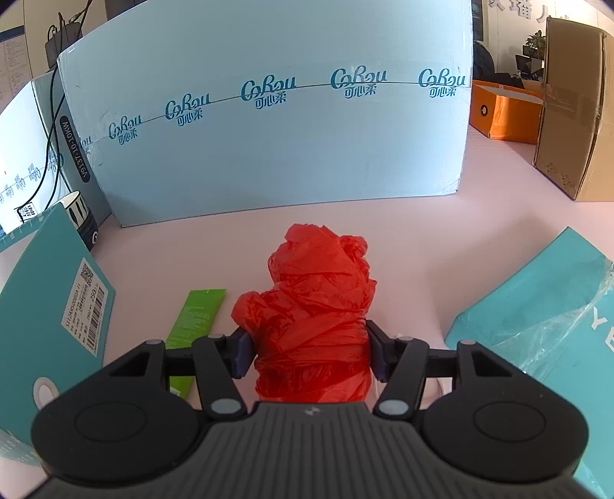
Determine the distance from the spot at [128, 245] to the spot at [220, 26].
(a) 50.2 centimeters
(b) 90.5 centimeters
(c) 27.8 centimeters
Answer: c
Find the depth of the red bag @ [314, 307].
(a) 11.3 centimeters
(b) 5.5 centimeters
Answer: a
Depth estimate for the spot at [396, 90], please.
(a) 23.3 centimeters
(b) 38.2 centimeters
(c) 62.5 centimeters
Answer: a
